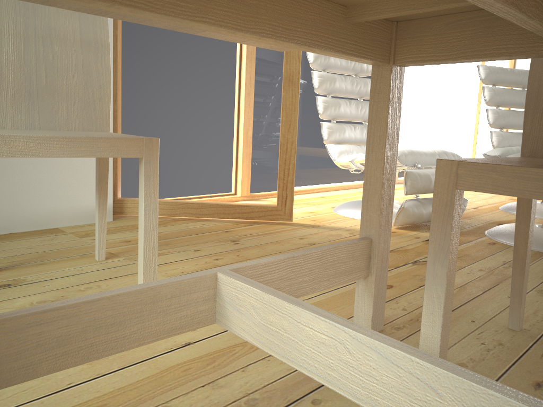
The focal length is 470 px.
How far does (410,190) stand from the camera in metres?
2.27

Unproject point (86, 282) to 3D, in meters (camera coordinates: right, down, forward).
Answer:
(-0.55, 0.27, 1.39)

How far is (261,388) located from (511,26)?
81cm

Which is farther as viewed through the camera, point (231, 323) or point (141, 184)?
point (141, 184)

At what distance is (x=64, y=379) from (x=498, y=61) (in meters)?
6.21

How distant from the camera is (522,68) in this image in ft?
20.1

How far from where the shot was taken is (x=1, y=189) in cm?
187

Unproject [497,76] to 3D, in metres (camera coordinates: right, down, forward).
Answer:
(1.55, -0.78, 3.23)

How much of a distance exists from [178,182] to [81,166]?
45 cm

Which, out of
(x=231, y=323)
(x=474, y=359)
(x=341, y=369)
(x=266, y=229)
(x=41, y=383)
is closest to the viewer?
(x=341, y=369)

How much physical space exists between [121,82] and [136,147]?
1208mm

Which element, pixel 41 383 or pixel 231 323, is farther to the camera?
pixel 41 383

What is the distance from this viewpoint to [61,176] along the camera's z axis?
203 cm

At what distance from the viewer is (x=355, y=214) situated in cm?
260

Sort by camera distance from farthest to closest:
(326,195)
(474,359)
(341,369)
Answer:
1. (326,195)
2. (474,359)
3. (341,369)

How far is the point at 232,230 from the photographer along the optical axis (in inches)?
84.7

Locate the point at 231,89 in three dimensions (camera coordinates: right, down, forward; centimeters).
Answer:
(-19, -48, 225)

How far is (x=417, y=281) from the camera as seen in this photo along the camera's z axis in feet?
5.06

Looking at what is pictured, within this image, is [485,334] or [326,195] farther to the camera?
[326,195]

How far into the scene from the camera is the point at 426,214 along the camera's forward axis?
2.38m

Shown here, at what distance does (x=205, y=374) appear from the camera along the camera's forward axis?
910mm

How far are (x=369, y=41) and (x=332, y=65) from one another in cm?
198

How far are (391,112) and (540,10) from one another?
1.53 feet
